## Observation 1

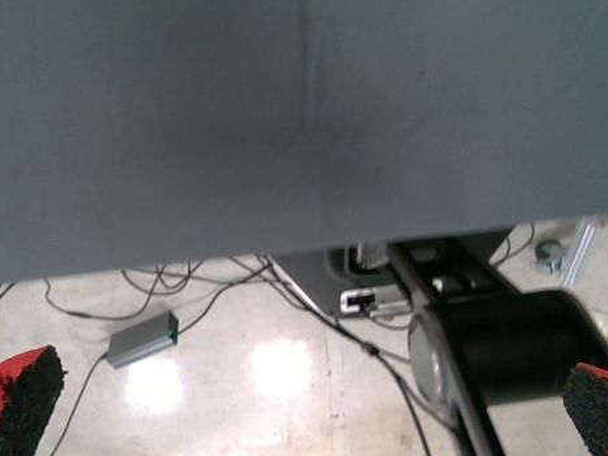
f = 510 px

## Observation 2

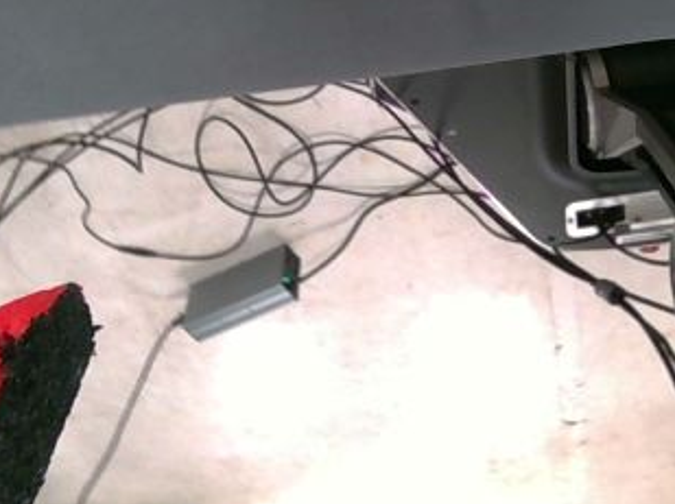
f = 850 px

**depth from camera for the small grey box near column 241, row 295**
about 1.37 m

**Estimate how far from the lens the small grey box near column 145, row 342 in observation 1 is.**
about 1.36 m

